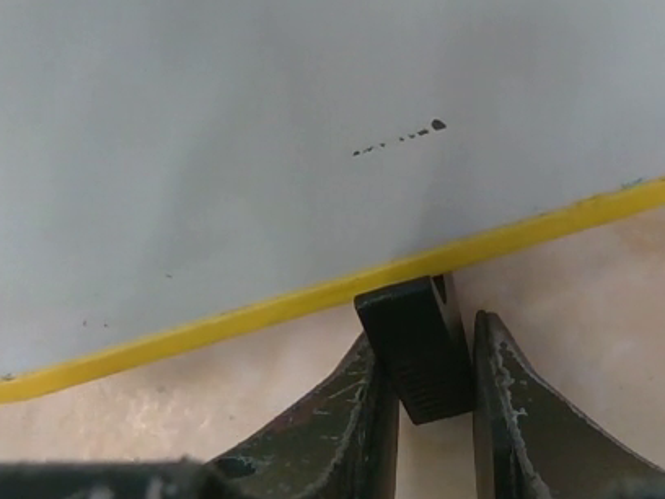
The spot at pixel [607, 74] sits 10.8 centimetres from the camera.
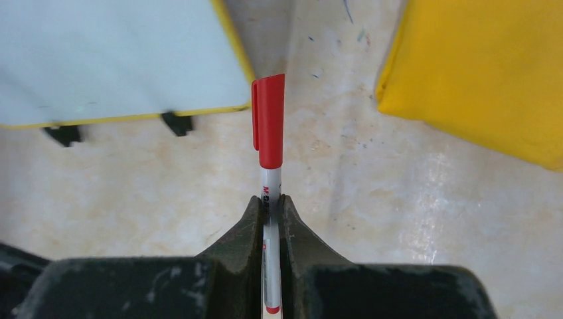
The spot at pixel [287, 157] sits 27.8 centimetres from the camera.
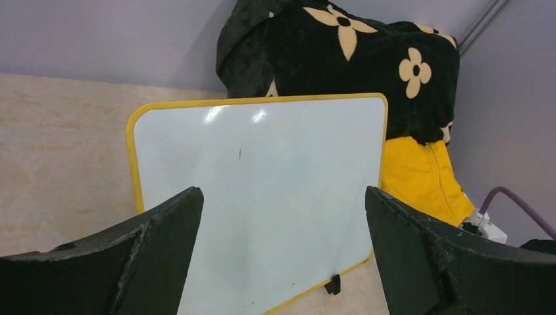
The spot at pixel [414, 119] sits 64.0 centimetres from the camera.
